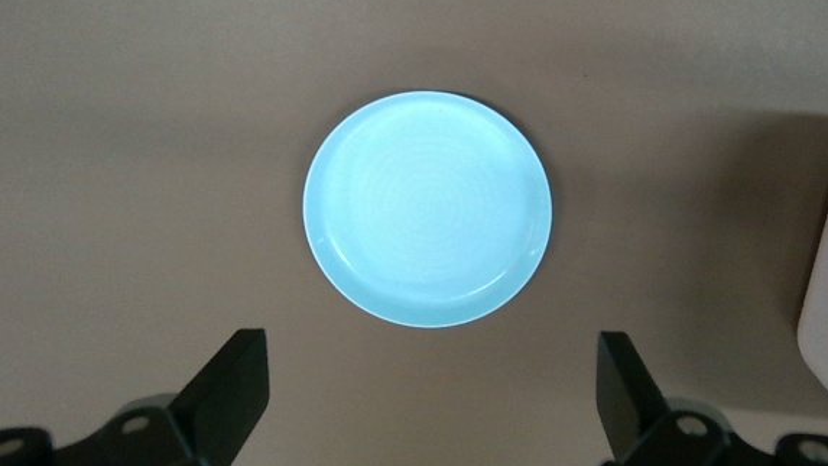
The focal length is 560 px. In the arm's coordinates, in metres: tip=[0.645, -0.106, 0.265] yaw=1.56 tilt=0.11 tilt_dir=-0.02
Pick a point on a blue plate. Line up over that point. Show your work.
Blue plate: pixel (429, 210)
Where the gripper would land: (453, 164)
Offset right in the image ≈ -0.020 m
Offset up in the image ≈ -0.036 m
Image right, in the arm's axes = (cos(yaw), sin(yaw)) = (cos(1.56), sin(1.56)) = (0.011, 1.000)
Image up, in the arm's axes = (-sin(yaw), cos(yaw)) = (-1.000, 0.011)
Move = offset right × image right + offset up × image up = -0.020 × (0.011, 1.000) + (-0.036) × (-1.000, 0.011) = (0.036, -0.020) m
Goal = tip + move = (0.645, -0.106) + (0.036, -0.020) = (0.681, -0.126) m
Distance to move = √(0.036² + (-0.020)²) = 0.041 m
Already lined up (within 0.02 m)? 0.041 ≥ 0.02, so no
